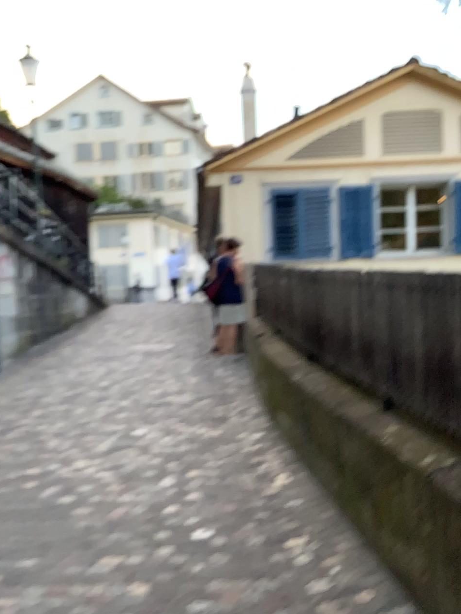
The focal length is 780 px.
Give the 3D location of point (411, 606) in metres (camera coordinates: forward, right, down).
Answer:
(2.90, 0.68, 1.13)

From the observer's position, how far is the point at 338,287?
439cm

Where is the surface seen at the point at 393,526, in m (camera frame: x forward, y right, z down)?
(3.16, 0.67, 0.90)

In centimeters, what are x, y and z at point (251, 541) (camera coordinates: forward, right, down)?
(370, 10, 112)

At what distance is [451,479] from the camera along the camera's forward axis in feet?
8.46

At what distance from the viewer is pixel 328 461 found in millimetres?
4440

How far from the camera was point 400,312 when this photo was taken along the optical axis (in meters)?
3.37

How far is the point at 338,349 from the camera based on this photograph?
181 inches

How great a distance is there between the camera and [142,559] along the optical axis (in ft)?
11.5

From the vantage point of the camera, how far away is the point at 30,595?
10.3 feet

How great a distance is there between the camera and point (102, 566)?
3.42m

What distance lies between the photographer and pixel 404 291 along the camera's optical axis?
3.30m
